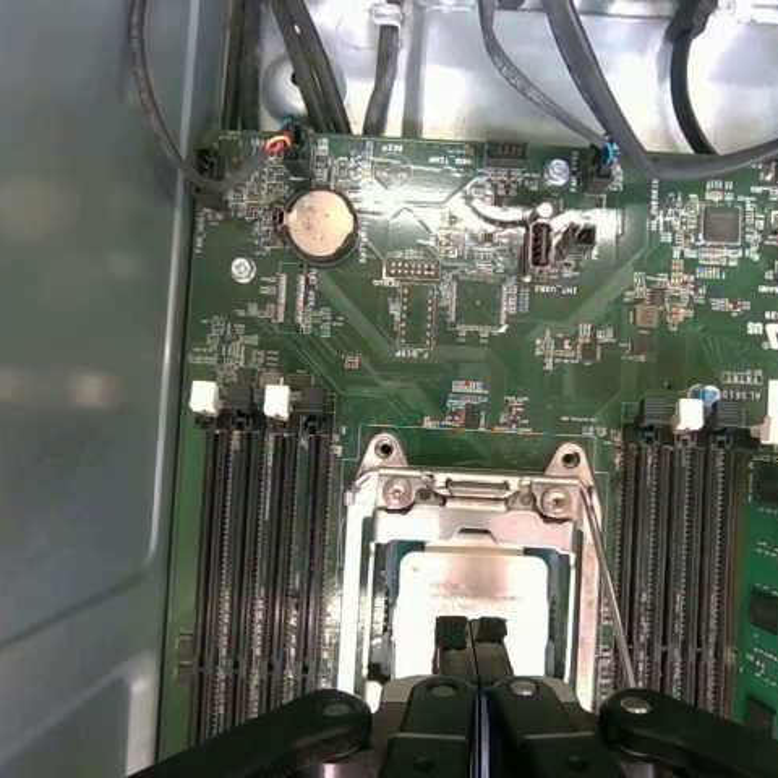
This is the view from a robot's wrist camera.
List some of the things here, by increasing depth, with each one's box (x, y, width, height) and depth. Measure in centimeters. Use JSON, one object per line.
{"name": "black cable", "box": [128, 0, 141, 193], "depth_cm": 16.7}
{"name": "black RAM slot", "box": [681, 446, 29, 259], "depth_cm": 18.9}
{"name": "black RAM slot", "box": [190, 430, 39, 312], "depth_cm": 19.0}
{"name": "black RAM slot", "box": [661, 436, 34, 263], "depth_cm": 19.0}
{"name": "black RAM slot", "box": [614, 442, 26, 245], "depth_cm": 19.0}
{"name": "black RAM slot", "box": [647, 442, 29, 248], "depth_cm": 19.0}
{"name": "black RAM slot", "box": [263, 433, 35, 277], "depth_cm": 19.0}
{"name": "black RAM slot", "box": [298, 434, 34, 260], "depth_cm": 19.2}
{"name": "black cable", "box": [666, 0, 52, 154], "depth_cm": 20.4}
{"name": "black cable", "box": [269, 0, 65, 133], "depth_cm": 20.8}
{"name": "black cable", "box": [287, 0, 65, 135], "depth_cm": 20.8}
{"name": "black cable", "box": [363, 24, 37, 112], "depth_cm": 21.1}
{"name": "black cable", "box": [237, 0, 26, 131], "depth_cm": 21.3}

